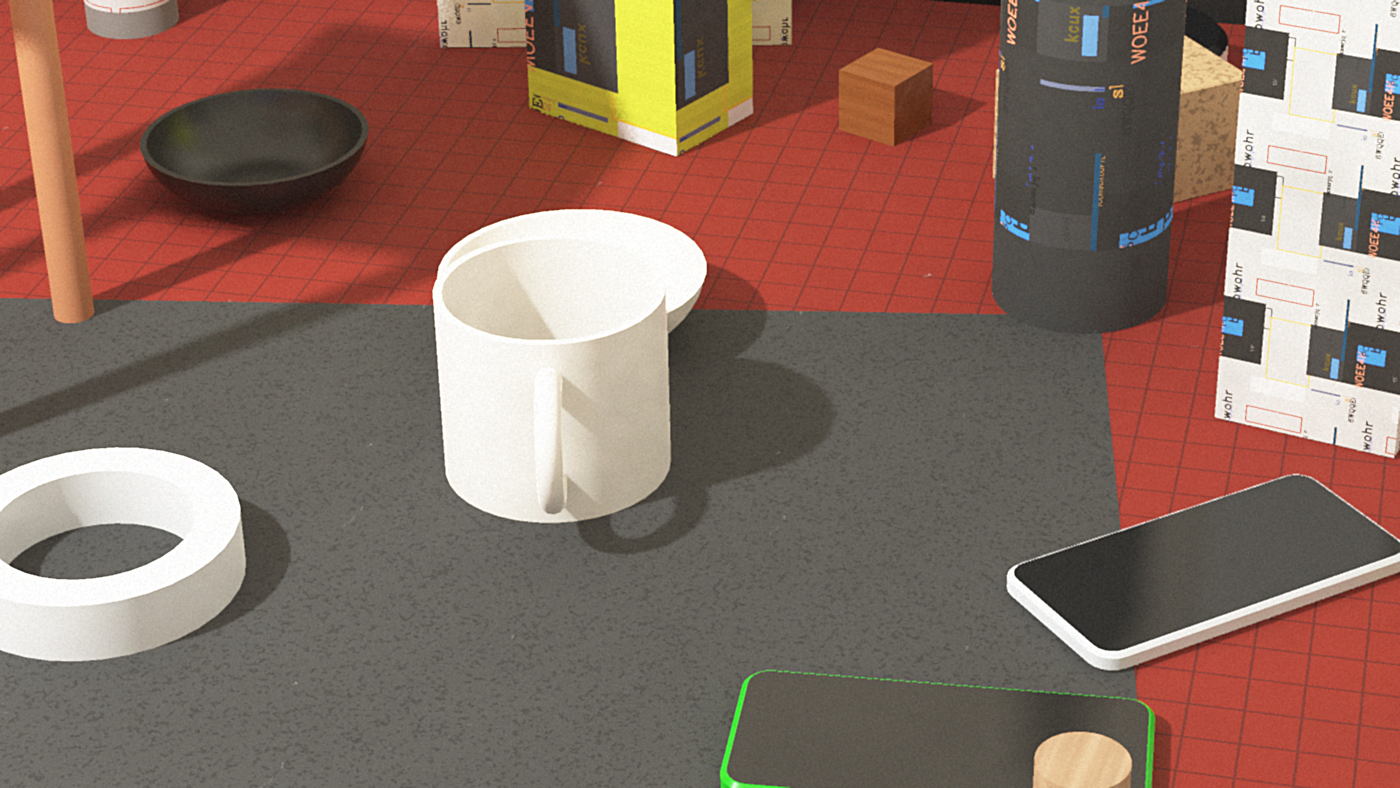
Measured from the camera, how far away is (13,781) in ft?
3.354

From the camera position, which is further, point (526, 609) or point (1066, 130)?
point (1066, 130)

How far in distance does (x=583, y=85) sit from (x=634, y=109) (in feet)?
0.105

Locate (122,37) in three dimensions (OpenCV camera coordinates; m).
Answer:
(-0.302, -0.187, 1.572)

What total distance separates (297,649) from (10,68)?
0.564 m

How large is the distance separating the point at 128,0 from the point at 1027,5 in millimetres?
552

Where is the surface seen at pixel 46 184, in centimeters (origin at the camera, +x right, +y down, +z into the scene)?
(-27.6, -8.9, 127.1)

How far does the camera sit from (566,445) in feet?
3.743

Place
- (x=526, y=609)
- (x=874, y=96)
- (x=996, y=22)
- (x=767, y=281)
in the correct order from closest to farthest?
1. (x=526, y=609)
2. (x=767, y=281)
3. (x=874, y=96)
4. (x=996, y=22)

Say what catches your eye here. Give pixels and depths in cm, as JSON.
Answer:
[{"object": "mug", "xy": [553, 395], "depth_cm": 110.6}, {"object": "phone", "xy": [1204, 571], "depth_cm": 110.5}]

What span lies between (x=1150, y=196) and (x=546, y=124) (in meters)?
0.344

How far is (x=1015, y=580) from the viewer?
43.42 inches

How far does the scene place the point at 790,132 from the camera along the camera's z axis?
1.459 m

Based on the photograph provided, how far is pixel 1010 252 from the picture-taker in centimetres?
128.0

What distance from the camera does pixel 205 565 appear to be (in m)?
1.093

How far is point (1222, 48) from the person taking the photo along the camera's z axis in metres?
1.457

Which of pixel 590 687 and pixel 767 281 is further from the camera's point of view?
pixel 767 281

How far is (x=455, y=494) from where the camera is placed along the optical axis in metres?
1.177
